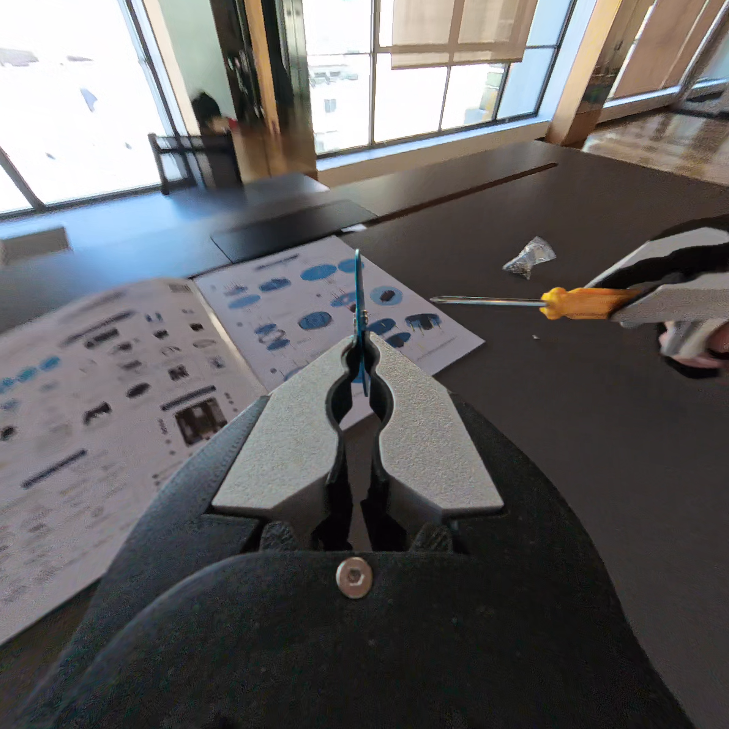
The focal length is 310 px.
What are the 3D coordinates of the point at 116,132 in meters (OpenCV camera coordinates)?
(-1.981, -1.856, 2.445)

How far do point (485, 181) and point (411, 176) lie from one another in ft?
0.503

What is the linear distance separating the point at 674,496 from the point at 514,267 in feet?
0.959

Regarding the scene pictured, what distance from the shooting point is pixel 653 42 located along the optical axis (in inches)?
184.13

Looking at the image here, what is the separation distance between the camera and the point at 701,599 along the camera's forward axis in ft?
0.589

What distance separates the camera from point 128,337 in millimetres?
286

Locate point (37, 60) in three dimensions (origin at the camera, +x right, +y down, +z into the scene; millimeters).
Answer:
(-2169, -2015, 2030)

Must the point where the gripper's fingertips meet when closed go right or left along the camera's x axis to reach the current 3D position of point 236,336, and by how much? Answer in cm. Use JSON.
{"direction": "left", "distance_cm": 13.1}

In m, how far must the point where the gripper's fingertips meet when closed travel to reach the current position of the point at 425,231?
0.400

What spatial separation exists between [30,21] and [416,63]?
334.5cm

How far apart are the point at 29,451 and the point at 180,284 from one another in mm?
211

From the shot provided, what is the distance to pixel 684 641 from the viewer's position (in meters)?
0.167

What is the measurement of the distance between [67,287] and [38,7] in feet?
10.299

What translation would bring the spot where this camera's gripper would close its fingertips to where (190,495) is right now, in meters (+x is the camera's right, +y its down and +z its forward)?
(-0.038, 0.043, -0.086)

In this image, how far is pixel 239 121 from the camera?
2323 millimetres

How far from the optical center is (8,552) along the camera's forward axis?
0.594 ft

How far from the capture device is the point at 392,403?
0.093m

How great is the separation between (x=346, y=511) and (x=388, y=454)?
0.497 ft

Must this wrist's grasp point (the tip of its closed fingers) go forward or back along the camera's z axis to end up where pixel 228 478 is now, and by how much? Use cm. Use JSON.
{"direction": "back", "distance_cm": 8.2}

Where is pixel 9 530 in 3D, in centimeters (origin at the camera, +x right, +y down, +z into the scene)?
(-21.9, 10.2, 18.9)

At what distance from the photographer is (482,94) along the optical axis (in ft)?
14.222

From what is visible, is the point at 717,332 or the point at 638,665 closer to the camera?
the point at 638,665

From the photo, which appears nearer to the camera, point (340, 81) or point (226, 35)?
point (226, 35)

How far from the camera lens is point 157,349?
0.277m

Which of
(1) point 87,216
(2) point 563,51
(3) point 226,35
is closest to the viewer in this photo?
(1) point 87,216

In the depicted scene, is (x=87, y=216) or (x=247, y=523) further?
(x=87, y=216)

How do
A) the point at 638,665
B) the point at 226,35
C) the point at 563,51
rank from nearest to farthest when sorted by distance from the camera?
the point at 638,665, the point at 226,35, the point at 563,51
